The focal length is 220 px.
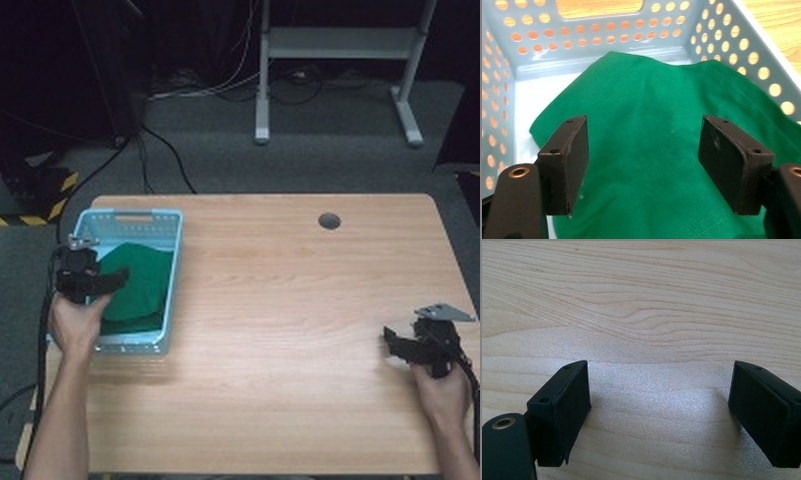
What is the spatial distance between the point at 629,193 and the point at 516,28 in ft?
0.570

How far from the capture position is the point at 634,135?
160mm

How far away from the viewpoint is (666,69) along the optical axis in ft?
0.641

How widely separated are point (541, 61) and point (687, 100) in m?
0.155

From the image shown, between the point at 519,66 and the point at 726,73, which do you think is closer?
the point at 726,73

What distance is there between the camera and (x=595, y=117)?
0.519ft

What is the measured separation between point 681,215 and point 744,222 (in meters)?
0.039

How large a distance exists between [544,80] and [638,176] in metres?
0.143

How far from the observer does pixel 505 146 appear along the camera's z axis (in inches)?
6.30

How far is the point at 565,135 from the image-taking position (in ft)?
0.260

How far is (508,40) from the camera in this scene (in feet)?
0.622

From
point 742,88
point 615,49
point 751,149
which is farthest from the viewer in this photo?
point 615,49

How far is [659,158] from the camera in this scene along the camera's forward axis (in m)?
0.157

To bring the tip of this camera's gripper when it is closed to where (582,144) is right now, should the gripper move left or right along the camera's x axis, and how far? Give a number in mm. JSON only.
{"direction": "left", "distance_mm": 25}

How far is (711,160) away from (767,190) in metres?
0.024

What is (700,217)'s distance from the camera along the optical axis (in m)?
0.148

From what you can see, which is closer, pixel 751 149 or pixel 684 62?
pixel 751 149

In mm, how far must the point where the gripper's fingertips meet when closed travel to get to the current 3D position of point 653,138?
48

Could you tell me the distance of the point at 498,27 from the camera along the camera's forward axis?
0.177 m

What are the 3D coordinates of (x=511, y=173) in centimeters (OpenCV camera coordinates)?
(-4.0, 1.7, 6.3)

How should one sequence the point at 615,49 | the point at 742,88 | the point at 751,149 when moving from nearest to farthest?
the point at 751,149 → the point at 742,88 → the point at 615,49

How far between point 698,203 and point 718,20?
0.514 feet

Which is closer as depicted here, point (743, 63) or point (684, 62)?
point (743, 63)

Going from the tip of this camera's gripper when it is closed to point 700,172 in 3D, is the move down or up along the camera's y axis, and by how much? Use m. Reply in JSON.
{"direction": "down", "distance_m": 0.030}

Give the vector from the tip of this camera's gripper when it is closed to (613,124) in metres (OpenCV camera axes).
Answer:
(-0.021, -0.003, 0.046)

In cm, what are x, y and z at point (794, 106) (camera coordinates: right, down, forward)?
(9.6, -0.8, 14.5)

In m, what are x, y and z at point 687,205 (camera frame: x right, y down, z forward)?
(0.030, 0.059, 0.150)
